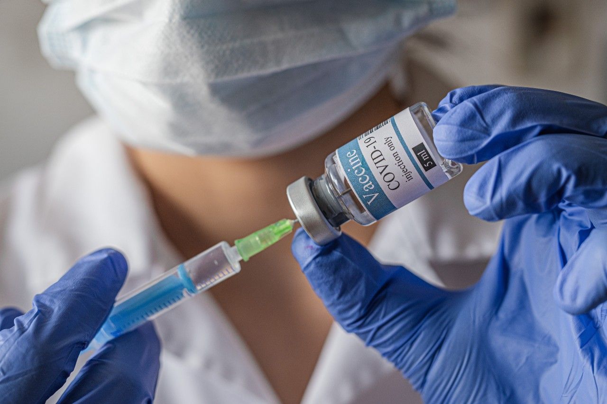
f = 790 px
**Question:** I want to know how far the vaccine vial at (372, 175) is from the camera. In mm, please.
**Answer:** 222 mm

**Question:** I'm about to grab the vial label. How wide is it? In mm, please.
**Answer:** 26 mm

**Question:** need width of the vaccine vial at (372, 175)
In mm, please.
**Answer:** 23 mm

